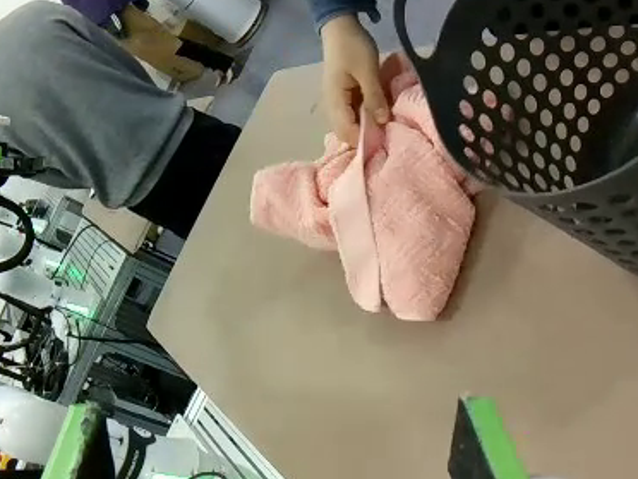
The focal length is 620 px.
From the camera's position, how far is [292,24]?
376.7 cm

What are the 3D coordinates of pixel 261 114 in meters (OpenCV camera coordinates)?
(-0.112, -0.251, 1.220)

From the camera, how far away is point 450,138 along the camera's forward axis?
399 millimetres

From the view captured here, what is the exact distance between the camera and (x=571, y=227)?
0.371 m

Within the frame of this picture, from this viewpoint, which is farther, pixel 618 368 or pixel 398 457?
pixel 398 457

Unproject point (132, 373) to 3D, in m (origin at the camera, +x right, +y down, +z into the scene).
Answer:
(-0.791, 0.575, 2.530)

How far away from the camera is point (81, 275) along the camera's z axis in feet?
7.693

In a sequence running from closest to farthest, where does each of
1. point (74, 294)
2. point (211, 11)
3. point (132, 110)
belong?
1. point (132, 110)
2. point (74, 294)
3. point (211, 11)

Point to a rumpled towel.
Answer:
(376, 205)

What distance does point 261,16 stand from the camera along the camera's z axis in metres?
4.277

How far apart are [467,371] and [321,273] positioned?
300 mm

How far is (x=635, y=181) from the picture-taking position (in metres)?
0.291

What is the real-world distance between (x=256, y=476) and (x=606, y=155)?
73.9cm

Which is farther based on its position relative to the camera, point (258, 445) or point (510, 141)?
point (258, 445)

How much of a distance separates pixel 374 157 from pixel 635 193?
0.395m

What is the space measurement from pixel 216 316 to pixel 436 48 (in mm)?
665

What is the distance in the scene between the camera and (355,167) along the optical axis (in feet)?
2.201

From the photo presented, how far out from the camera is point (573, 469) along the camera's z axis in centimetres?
42.9
